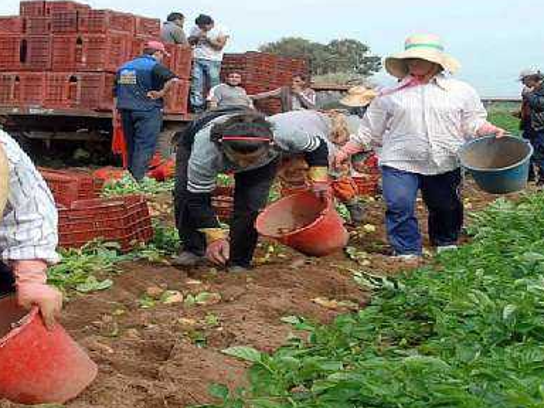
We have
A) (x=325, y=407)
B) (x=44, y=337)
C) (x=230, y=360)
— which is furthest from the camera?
(x=230, y=360)

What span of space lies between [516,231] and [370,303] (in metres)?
1.36

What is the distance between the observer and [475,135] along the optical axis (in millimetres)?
6562

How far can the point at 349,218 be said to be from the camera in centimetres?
803

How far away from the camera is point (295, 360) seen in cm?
256

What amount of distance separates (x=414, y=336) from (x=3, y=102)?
975 centimetres

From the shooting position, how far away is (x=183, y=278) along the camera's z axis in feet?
18.2

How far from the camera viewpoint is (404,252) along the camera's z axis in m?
6.33

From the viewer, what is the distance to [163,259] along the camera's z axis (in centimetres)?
609

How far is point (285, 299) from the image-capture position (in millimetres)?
4790

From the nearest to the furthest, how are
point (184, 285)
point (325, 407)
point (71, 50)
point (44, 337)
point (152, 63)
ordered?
point (325, 407) < point (44, 337) < point (184, 285) < point (152, 63) < point (71, 50)

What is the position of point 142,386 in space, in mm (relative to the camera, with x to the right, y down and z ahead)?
(-461, 648, 3353)

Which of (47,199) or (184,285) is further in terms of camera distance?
(184,285)

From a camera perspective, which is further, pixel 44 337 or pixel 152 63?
pixel 152 63

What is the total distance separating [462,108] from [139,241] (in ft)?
7.88

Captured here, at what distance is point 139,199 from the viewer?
21.8 ft

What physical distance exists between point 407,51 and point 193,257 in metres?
1.98

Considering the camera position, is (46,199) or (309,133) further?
(309,133)

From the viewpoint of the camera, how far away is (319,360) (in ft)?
8.86

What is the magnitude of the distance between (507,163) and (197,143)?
265 cm

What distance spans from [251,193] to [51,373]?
257 cm

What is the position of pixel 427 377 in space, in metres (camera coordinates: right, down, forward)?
(0.40, 0.44, 2.38)

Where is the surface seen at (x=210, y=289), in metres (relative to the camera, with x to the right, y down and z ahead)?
(-0.34, 0.47, 5.21)
